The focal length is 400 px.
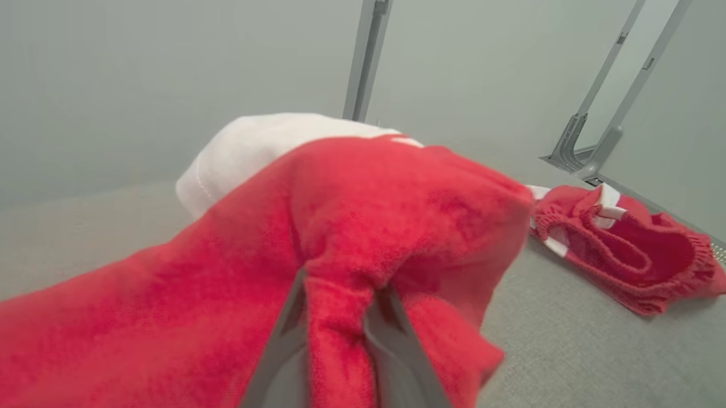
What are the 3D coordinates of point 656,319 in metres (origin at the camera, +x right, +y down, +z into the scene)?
(0.241, 0.095, 0.331)

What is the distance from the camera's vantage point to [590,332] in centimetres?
29.4

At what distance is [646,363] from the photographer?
28.8cm

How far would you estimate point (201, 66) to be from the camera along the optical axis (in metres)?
0.556

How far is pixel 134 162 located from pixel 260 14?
277 millimetres

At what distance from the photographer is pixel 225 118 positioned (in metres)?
0.618

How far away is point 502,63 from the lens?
3.262 ft

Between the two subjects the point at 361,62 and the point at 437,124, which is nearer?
the point at 361,62

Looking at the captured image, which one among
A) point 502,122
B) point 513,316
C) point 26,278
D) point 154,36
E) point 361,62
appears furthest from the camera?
point 502,122

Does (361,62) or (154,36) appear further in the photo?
(361,62)

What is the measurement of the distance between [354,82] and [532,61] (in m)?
0.576

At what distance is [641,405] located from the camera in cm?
25.4

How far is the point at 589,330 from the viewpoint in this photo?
0.296 meters

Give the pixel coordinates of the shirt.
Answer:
(73, 359)

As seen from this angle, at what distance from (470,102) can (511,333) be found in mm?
838

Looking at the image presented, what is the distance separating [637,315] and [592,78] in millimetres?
1239

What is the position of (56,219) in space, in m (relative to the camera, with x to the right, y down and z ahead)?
(-0.210, 0.011, 0.262)

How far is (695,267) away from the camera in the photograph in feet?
1.055
